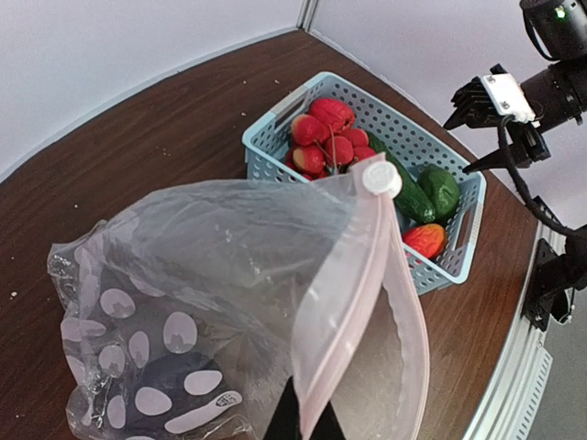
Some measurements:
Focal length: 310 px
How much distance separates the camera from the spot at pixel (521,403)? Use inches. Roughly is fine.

The spot at pixel (521,403) sits about 13 in away.

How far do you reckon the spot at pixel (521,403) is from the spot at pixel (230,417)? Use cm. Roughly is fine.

That's roughly 42 cm.

